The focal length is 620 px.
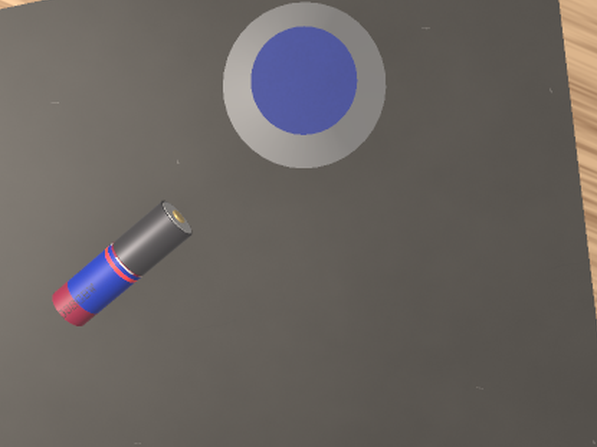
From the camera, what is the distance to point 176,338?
31.0cm

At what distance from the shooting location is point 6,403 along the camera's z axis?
31.7 cm

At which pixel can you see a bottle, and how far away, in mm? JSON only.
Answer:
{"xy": [304, 85], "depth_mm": 176}

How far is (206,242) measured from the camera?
301 mm

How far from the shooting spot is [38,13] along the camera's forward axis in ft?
0.93

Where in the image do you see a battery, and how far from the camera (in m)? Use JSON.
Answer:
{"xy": [121, 263], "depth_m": 0.282}

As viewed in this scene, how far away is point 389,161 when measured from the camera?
0.964 ft

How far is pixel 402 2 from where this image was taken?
28.2 centimetres

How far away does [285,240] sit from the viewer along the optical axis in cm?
30.1
